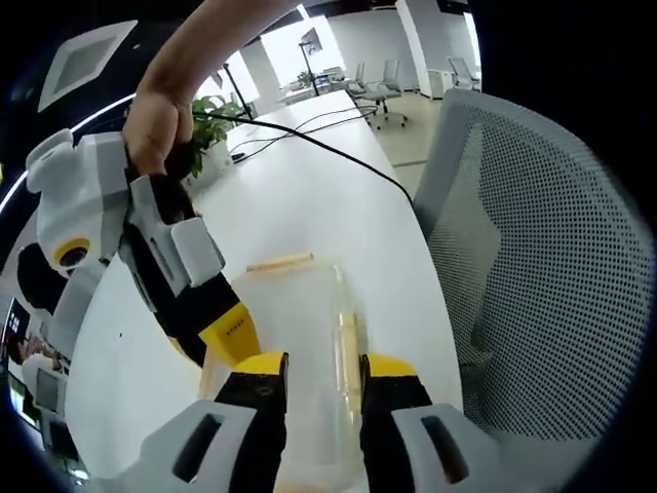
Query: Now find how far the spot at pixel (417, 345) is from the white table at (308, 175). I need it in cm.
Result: 37.9 cm
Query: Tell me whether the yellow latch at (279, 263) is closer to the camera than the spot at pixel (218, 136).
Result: Yep
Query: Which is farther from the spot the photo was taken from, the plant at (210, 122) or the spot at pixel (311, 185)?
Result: The plant at (210, 122)
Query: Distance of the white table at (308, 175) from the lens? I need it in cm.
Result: 43.3 cm
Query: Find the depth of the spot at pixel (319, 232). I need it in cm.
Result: 30.1 cm
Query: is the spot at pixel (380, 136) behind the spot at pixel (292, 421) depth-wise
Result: Yep
